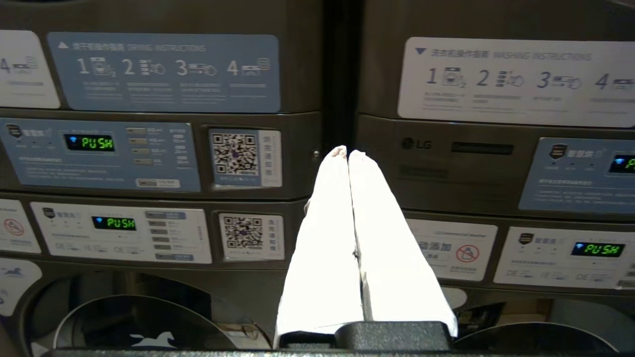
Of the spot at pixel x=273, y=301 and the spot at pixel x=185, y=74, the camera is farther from the spot at pixel x=273, y=301.
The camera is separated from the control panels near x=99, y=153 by 18.0 inches.
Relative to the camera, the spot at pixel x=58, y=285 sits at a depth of 23.4 inches.
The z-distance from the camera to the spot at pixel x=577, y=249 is 18.5 inches.
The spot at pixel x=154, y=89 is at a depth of 16.5 inches.
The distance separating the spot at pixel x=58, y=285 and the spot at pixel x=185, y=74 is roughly 19.2 inches.
